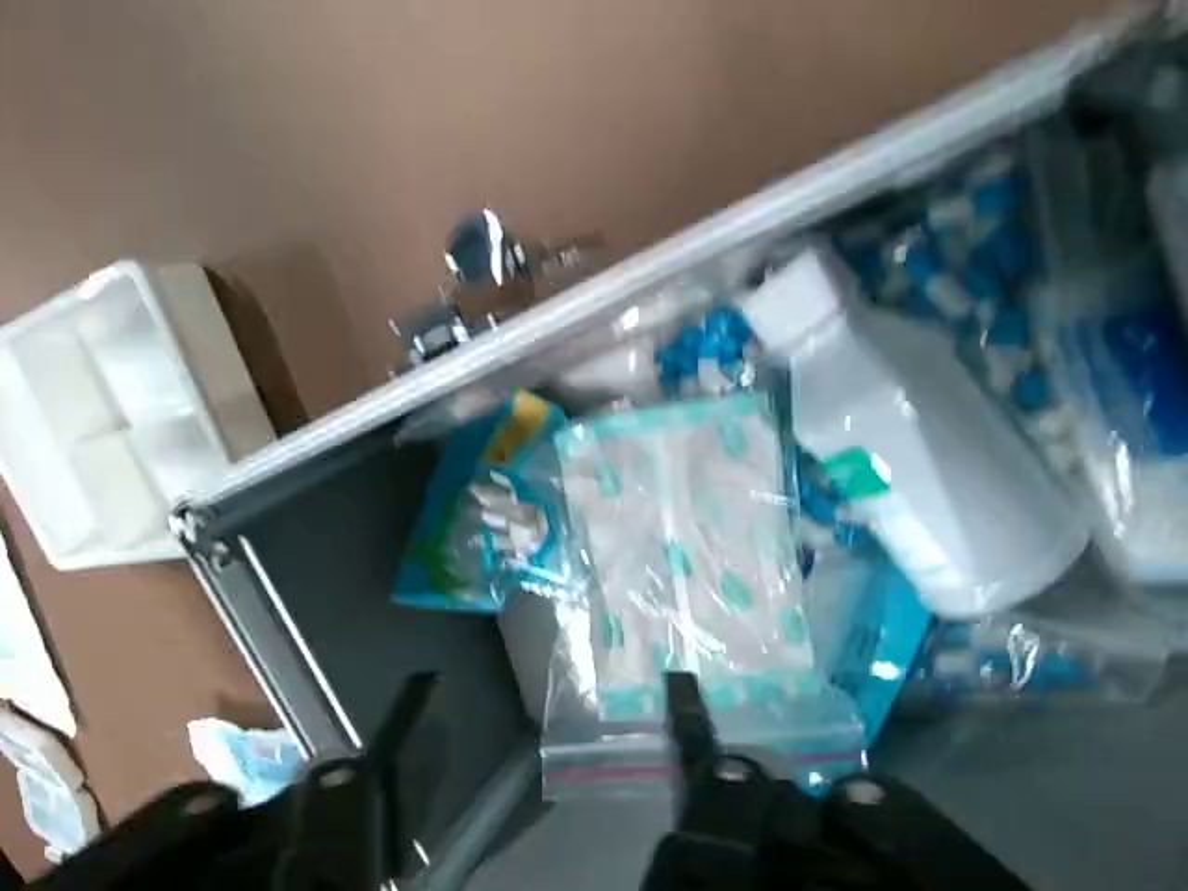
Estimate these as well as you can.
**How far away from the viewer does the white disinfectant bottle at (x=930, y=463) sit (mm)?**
It's about 172 mm away.

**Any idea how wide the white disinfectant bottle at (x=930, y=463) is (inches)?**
Just about 1.6 in.

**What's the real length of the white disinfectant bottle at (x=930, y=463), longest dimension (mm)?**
I'd guess 100 mm.

